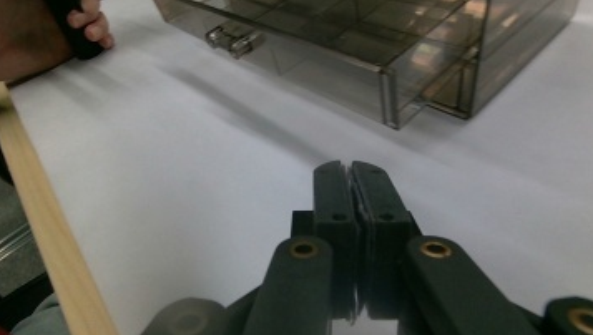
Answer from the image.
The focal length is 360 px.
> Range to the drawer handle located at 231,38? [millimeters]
about 205mm
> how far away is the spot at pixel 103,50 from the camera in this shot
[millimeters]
about 367mm
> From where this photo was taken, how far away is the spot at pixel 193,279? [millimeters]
about 163mm
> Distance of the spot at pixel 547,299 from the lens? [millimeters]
about 124mm
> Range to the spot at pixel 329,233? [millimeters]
about 77mm
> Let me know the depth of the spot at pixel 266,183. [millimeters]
about 194mm
